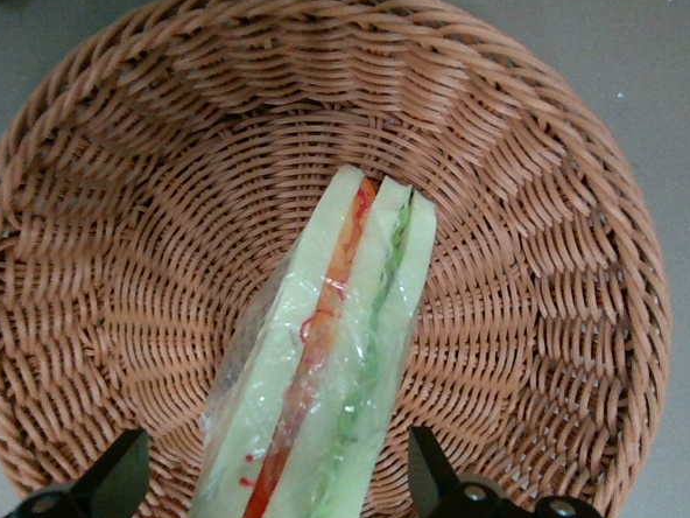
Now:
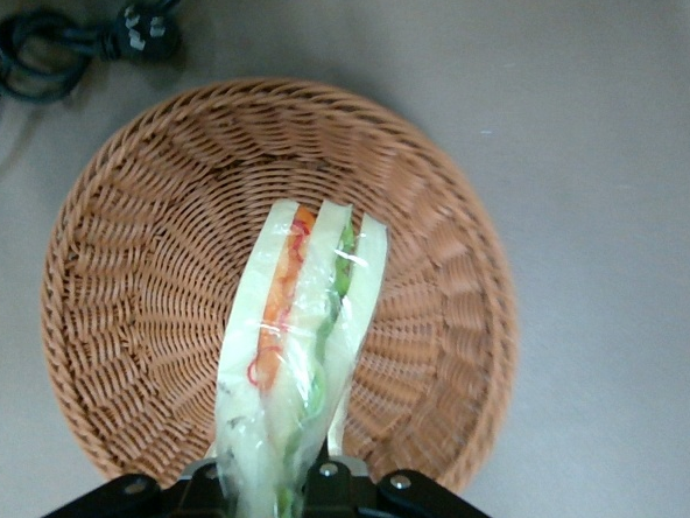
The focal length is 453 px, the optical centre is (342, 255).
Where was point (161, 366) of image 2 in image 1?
[140, 383]
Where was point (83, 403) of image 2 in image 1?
[28, 440]
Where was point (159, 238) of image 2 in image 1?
[142, 209]
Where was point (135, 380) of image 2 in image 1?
[104, 401]
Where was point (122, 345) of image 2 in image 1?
[86, 354]
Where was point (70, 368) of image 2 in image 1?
[8, 393]
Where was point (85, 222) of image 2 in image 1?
[31, 182]
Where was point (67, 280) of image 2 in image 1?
[1, 267]
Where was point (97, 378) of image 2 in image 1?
[48, 403]
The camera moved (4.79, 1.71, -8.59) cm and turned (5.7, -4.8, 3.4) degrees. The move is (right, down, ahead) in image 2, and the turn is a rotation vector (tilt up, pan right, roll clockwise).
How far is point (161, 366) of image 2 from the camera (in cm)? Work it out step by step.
In image 1: (140, 383)
Lens distortion: small
Without the rotation = (140, 383) rotated by (-5.7, 4.8, -3.4) degrees = (187, 439)
Parallax in y = 439 - 366 = 73 px
Pixels from centre = 439 - 255 = 184 px
Depth = (focal length * move down - pixels from centre * move ahead) / parallax = (453 * 1.71 - 184 * (-8.59)) / 73 = (774.63 - (-1580.56)) / 73 = 2355.19 / 73 = 32.3 cm
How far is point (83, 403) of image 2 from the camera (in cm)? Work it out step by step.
In image 1: (28, 440)
Lens distortion: small
Without the rotation = (28, 440) rotated by (-5.7, 4.8, -3.4) degrees = (81, 501)
Parallax in y = 501 - 403 = 98 px
Pixels from centre = 501 - 255 = 246 px
Depth = (focal length * move down - pixels from centre * move ahead) / parallax = (453 * 1.71 - 246 * (-8.59)) / 98 = (774.63 - (-2113.14)) / 98 = 2887.77 / 98 = 29.5 cm
